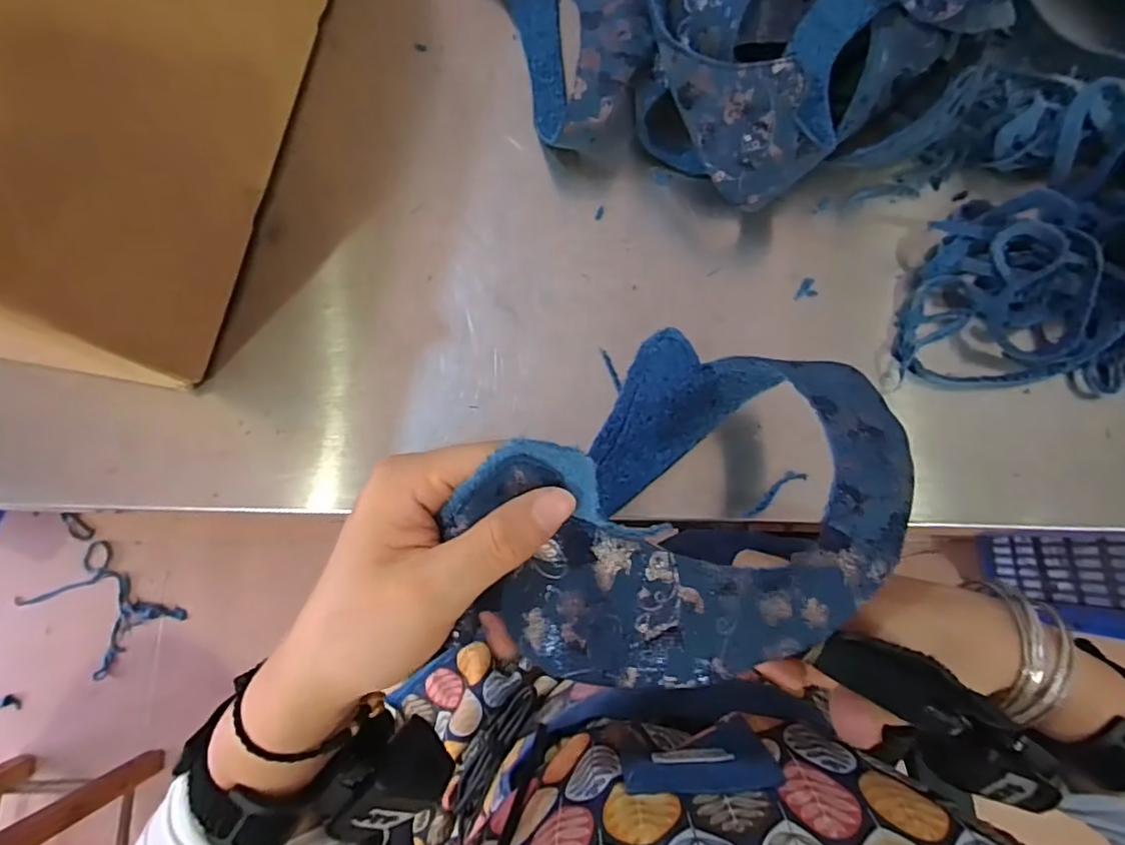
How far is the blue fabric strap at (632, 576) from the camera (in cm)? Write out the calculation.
Edges: (441, 508), (911, 508)
Real span ≈ 21.4 cm
Span in pixels = 911 - 441 = 470 px
Focal length ≈ 560 px
Distance = focal length * real span / span in pixels = 560 * 21.4 / 470 = 25.5 cm
